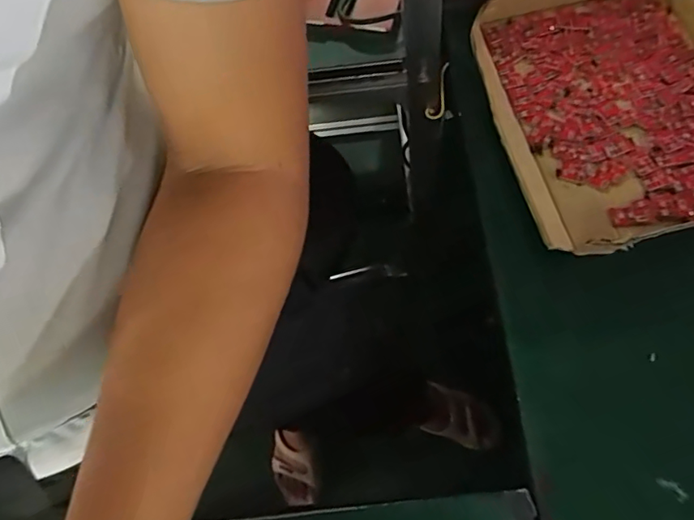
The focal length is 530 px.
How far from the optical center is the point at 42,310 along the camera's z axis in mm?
264

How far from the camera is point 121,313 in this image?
27.5cm

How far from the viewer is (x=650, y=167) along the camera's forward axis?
49.4 cm

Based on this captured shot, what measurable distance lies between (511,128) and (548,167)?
56 millimetres

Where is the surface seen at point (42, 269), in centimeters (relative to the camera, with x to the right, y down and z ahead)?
(-14.0, 0.3, 25.9)

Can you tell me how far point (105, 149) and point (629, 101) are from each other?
19.55 inches

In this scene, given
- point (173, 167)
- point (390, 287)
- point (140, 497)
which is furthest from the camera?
point (390, 287)

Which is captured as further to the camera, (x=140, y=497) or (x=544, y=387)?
(x=544, y=387)

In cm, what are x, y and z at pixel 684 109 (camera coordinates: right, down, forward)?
(34.9, -15.6, 51.6)

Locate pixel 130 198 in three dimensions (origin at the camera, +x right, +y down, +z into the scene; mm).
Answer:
(-113, -33, 288)

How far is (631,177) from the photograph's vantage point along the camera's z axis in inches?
19.46

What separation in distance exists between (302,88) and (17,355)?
0.609 ft

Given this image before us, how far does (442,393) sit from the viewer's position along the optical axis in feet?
3.67

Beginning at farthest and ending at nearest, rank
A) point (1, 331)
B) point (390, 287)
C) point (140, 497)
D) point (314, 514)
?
point (390, 287) > point (314, 514) > point (1, 331) > point (140, 497)

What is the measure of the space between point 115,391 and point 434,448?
0.95 m

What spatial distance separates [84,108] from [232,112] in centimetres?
7.0

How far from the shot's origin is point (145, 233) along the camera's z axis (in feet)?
0.94

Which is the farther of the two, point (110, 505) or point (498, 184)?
point (498, 184)

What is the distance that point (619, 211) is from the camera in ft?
1.57

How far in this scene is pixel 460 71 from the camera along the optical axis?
56.0 centimetres

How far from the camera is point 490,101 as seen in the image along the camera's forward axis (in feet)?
1.74

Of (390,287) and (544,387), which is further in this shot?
(390,287)

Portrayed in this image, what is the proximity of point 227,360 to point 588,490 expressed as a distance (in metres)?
0.31
